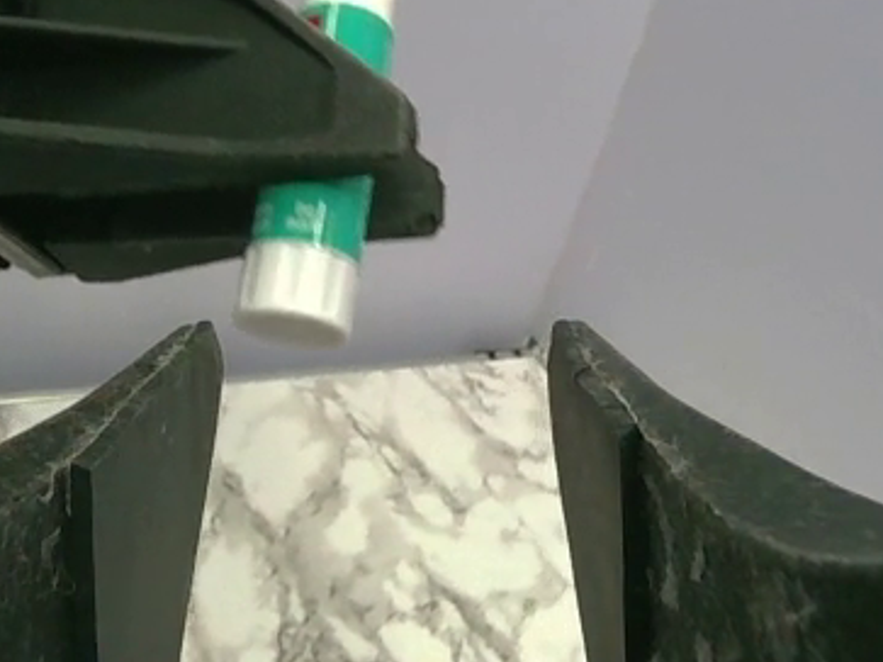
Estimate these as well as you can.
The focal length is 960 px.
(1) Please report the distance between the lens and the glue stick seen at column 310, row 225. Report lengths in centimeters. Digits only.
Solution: 15.8
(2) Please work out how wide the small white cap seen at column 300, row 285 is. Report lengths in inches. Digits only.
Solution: 0.7
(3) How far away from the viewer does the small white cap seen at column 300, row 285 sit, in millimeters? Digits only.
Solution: 154
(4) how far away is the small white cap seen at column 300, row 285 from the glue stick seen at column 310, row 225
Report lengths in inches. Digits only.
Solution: 0.4
